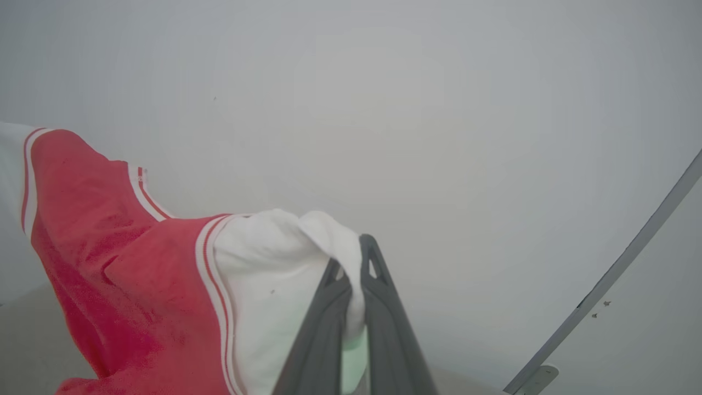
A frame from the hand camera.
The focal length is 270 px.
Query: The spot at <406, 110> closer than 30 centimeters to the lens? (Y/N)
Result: N
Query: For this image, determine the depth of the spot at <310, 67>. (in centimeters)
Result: 46.5 centimeters
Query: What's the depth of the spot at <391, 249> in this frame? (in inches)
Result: 22.1 inches
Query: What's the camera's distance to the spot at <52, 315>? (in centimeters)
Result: 44.6 centimeters
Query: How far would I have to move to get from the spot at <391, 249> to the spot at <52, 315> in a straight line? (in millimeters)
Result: 625 millimeters
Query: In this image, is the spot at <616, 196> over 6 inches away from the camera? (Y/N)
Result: Y
